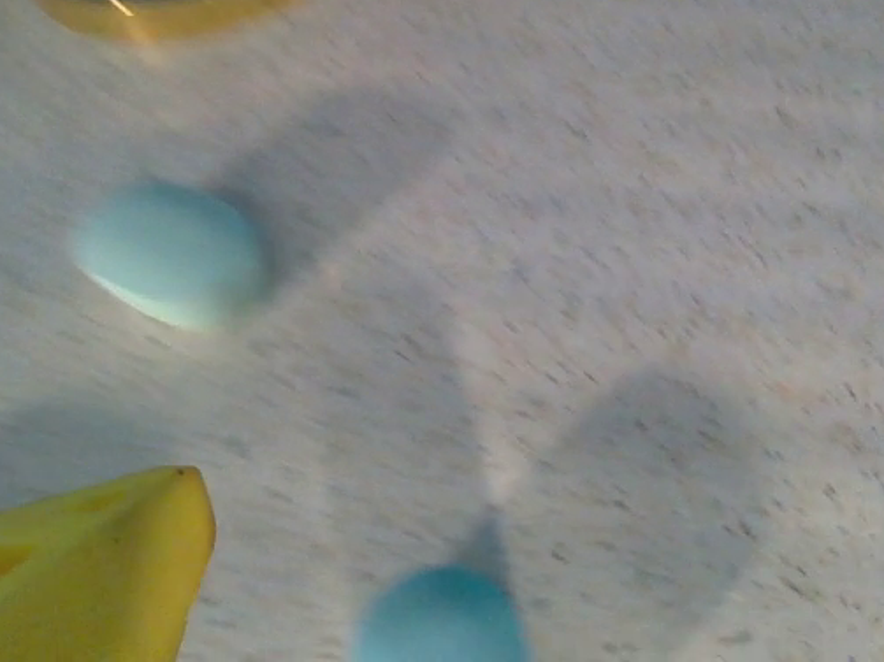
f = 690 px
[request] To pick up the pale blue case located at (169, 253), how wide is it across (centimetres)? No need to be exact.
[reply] 6
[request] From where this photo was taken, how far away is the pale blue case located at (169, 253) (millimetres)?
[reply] 210
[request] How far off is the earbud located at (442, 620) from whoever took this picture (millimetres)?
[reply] 154
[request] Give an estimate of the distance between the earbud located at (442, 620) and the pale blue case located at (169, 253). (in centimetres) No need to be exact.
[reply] 14
